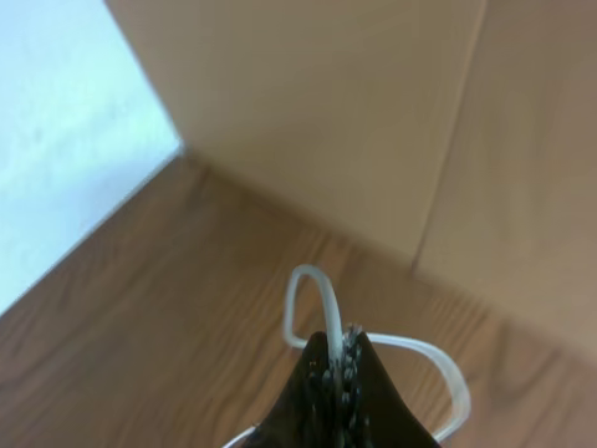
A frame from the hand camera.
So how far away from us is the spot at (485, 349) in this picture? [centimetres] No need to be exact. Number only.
44

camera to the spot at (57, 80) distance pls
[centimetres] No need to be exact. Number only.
47

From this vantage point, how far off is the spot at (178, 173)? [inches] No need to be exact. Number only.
25

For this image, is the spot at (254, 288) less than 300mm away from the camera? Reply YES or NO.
NO

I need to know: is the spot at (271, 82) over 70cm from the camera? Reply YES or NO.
NO

